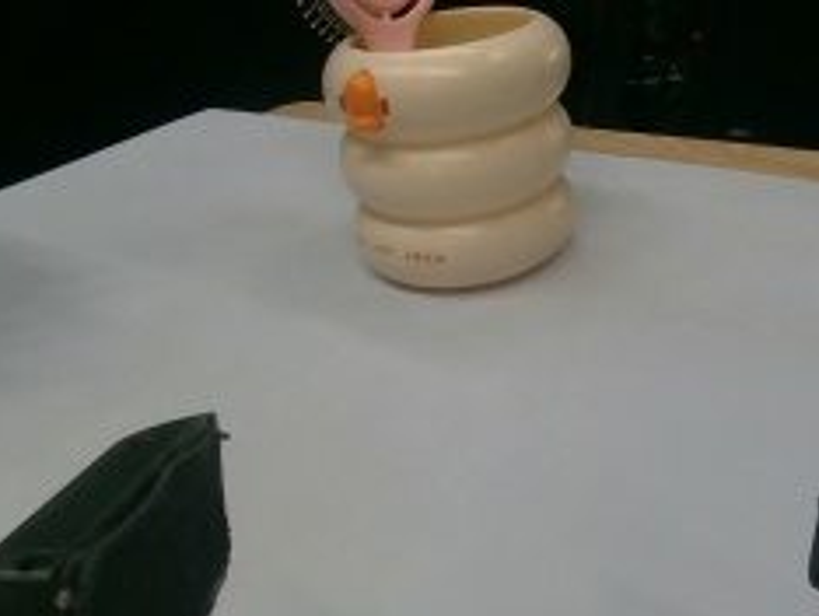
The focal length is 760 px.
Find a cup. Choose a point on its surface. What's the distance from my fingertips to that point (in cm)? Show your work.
Where the fingertips would meet: pixel (503, 463), depth ≈ 11.2 cm
Cup: pixel (456, 141), depth ≈ 29.5 cm
Ahead = object depth − fingertip depth = 29.5 − 11.2 = 18.3 cm
Right of the fingertips ≈ -0.4 cm
Down from the fingertips ≈ -11.4 cm
Total distance = √(ahead² + right² + down²) = √(18.3² + (-0.4)² + (-11.4)²) = 21.6 cm
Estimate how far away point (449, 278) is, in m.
0.33
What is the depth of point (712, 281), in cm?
31.6
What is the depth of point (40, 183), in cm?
55.1
